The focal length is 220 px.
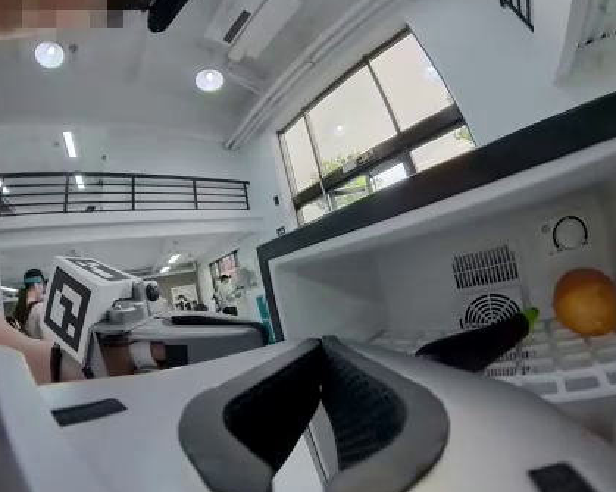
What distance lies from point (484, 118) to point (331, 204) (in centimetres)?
270.2

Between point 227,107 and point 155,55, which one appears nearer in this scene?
point 155,55

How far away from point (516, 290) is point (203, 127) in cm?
568.9

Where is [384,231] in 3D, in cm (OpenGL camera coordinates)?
(5.2, 1.0, -14.5)

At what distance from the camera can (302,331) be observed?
262 mm

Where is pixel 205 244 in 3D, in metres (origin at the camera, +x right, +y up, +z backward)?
(-2.552, 0.012, -5.290)

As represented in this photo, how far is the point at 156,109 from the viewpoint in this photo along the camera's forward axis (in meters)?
3.695

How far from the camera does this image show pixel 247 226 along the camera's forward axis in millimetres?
4937

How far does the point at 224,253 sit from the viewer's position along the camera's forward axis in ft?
19.183

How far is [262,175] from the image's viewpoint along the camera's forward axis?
4.796 m

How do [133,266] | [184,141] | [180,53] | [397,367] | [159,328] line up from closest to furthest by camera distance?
[397,367], [159,328], [180,53], [184,141], [133,266]

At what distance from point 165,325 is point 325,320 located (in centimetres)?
18.9

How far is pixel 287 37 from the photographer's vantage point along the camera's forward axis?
306.5cm

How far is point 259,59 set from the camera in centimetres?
343.0

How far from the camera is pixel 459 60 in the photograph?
6.101 feet

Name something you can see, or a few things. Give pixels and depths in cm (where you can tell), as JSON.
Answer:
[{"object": "wire shelf", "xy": [609, 370]}, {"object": "eggplant", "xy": [480, 345], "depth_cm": 16.2}, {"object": "orange", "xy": [587, 301]}]

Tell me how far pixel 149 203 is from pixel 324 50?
420.2 centimetres

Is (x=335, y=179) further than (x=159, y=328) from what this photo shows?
Yes
